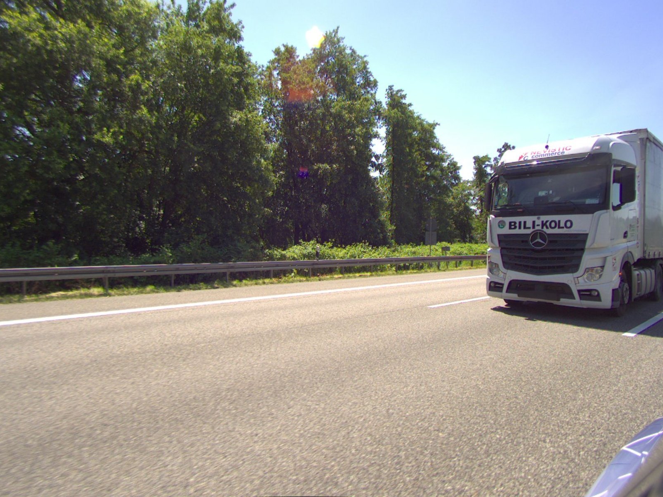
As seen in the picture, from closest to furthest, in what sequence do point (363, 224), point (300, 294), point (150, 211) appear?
1. point (300, 294)
2. point (150, 211)
3. point (363, 224)

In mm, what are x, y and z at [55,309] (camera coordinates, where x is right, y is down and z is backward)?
(-6008, 1277, -8609)

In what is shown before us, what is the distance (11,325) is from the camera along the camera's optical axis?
22.4 ft

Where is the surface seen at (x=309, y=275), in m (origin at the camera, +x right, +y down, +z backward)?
(-0.96, 1.10, -17.31)

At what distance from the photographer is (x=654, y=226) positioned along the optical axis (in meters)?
10.3

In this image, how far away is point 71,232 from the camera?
15.1m

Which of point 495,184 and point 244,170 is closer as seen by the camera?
point 495,184

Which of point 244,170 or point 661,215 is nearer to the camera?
point 661,215

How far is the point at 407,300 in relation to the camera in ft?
34.7

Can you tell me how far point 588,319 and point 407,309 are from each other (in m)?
3.46

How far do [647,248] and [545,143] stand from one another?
358 centimetres

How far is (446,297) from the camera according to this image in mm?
11206

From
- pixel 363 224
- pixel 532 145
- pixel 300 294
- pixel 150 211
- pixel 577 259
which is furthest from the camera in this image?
pixel 363 224

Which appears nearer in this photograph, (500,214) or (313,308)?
(313,308)

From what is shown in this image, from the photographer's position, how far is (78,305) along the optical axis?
9176mm

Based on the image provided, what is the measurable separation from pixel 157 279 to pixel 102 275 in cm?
299

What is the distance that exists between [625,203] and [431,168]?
5564 centimetres

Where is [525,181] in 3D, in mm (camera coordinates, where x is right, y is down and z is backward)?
(4971, -1676, -10928)

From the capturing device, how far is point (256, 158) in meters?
23.3

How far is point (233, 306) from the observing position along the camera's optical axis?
927 centimetres

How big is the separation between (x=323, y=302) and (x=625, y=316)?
620cm

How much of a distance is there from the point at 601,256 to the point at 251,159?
16551 mm

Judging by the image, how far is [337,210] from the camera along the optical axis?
96.3 ft
